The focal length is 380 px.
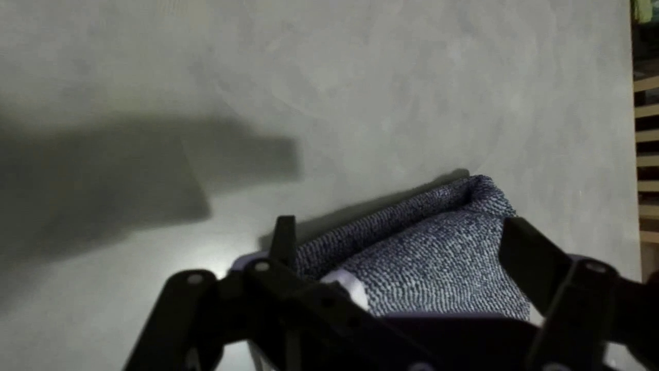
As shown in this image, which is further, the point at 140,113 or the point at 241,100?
the point at 241,100

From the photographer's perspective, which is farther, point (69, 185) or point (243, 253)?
point (243, 253)

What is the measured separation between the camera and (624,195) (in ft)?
1.963

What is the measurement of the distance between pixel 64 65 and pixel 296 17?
119mm

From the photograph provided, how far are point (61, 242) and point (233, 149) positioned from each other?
0.275 ft

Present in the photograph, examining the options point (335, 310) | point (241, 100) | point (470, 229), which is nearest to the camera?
point (335, 310)

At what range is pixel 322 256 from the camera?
0.703ft

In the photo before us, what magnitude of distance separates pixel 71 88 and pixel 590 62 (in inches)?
22.60

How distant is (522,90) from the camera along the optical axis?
38.5 centimetres

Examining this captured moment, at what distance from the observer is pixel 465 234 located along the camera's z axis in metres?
0.243

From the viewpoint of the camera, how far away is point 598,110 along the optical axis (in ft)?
1.703

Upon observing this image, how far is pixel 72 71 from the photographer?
153 millimetres

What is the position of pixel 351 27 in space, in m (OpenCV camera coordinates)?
(0.014, -0.102, 0.242)

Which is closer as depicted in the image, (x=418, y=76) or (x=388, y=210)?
(x=388, y=210)

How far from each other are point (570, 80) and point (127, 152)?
0.491 meters

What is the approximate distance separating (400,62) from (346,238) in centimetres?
13.4

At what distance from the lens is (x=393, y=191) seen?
0.270 m

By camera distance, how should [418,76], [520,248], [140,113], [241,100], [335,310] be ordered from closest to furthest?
[335,310] < [520,248] < [140,113] < [241,100] < [418,76]

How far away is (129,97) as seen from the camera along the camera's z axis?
0.166 metres

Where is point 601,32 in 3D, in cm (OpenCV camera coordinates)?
(37.1, -21.0, 51.7)

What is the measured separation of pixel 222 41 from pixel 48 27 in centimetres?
7.1

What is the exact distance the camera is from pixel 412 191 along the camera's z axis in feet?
0.930

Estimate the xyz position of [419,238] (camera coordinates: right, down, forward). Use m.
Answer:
(0.054, 0.031, 0.228)
